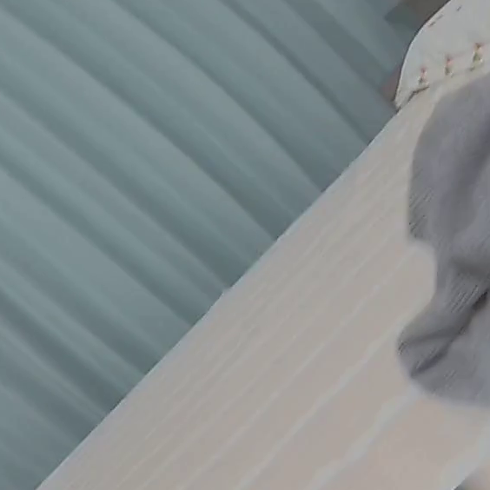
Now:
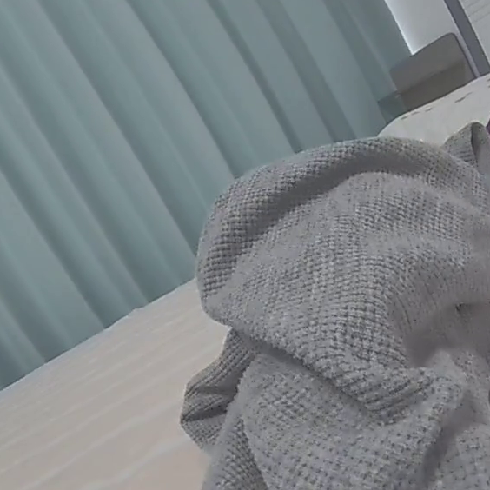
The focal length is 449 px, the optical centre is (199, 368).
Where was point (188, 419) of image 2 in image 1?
[417, 372]
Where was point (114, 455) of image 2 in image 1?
[330, 434]
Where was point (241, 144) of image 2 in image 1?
[267, 103]
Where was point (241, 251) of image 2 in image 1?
[474, 184]
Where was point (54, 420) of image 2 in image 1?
[212, 421]
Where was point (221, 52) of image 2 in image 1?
[218, 17]
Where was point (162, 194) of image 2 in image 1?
[206, 173]
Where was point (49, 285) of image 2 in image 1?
[123, 296]
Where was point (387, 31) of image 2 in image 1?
out of view
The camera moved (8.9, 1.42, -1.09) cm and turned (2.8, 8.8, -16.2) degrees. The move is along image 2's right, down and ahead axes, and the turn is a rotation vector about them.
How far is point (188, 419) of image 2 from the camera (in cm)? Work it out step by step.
Match in image 1: (417, 372)
Lens distortion: too large to triangulate
Depth ≈ 27.7 cm
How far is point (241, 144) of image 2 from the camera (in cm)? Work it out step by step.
Match in image 1: (267, 103)
Lens distortion: too large to triangulate
Depth ≈ 123.3 cm
